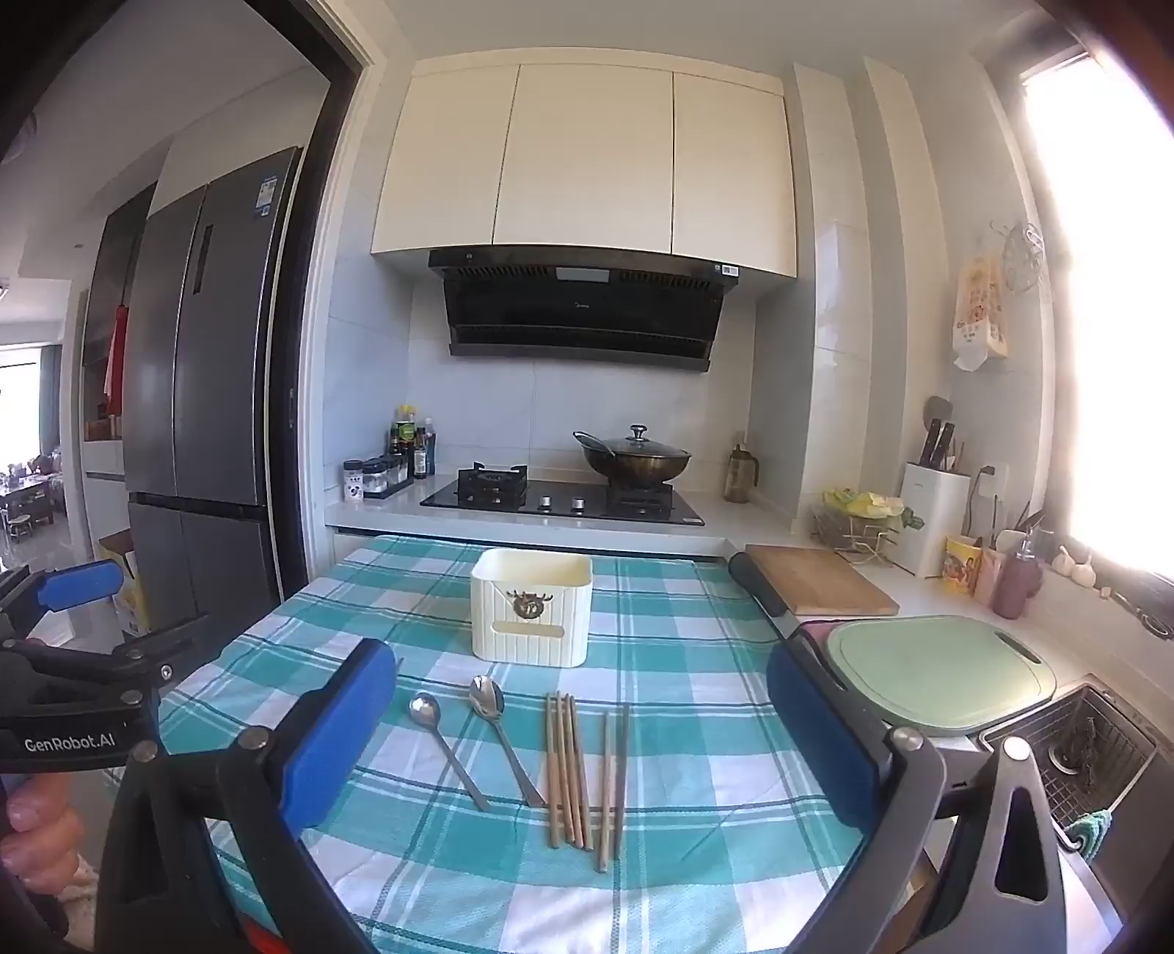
Q1. If this photo were placed immediately to the left of another photo, would the wooden board at pixel 817,581 be closer to the join than to this photo's outer edge?
A1. yes

Q2. For the shortest reach from an image edge to the wooden board at pixel 817,581, should the arm enter from the left or right edge?
A2. right

